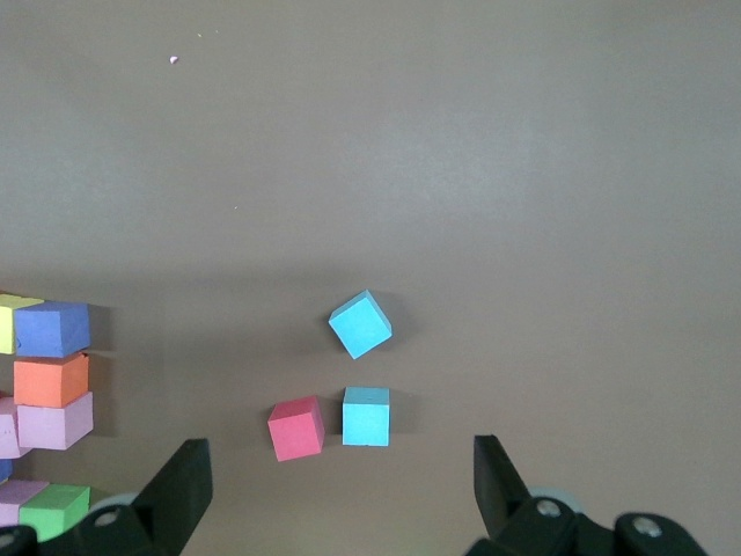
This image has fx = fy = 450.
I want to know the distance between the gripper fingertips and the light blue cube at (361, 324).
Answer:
About 40.7 cm
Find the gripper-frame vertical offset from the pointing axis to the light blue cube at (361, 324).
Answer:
Down by 4.4 cm
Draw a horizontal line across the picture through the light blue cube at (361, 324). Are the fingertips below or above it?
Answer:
Below
